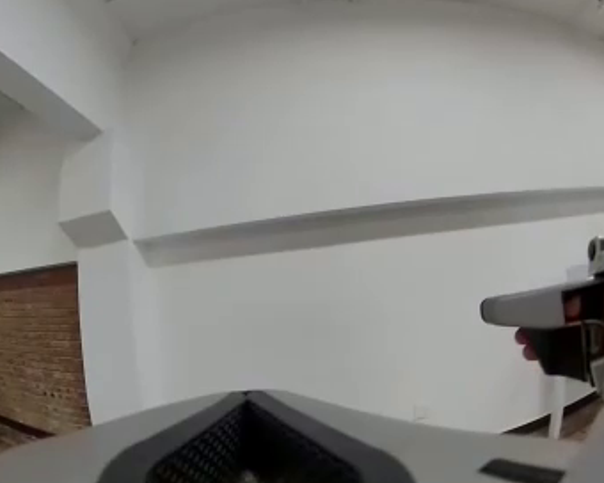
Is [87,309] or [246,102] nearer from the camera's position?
[87,309]

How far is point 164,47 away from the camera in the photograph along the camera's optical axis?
59.76 inches

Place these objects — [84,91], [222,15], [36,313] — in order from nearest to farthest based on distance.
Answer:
[84,91]
[36,313]
[222,15]

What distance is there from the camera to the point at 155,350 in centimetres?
128.1

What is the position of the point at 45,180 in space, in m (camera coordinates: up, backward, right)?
(0.507, -1.361, -1.810)

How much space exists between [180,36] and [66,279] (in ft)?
6.297

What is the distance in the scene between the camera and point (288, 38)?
152.9 centimetres

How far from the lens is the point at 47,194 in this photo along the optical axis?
134.0 cm

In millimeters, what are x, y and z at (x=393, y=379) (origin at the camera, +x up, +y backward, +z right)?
(-704, -1334, 509)

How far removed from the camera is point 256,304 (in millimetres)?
1380

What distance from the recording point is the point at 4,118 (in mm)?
1460

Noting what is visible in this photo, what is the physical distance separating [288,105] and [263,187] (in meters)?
0.502

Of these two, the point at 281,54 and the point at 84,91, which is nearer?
the point at 84,91

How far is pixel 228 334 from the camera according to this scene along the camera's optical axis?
1337mm

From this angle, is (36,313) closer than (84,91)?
No

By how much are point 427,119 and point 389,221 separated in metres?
0.599

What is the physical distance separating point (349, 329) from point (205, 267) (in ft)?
2.767

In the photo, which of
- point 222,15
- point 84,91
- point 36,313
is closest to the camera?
point 84,91

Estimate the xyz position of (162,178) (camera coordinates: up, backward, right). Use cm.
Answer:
(36.7, -133.0, -75.0)

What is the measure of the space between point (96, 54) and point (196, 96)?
0.672 meters

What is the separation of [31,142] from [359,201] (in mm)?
2502

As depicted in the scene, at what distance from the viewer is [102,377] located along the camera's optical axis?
41.28 inches

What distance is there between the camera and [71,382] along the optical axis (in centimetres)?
117.8
